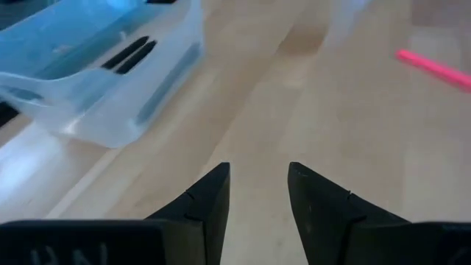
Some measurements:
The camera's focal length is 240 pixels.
In the plane normal to the approach direction, the tool must move to align with the pink pencil by 0.191 metres to the right and 0.033 metres up.
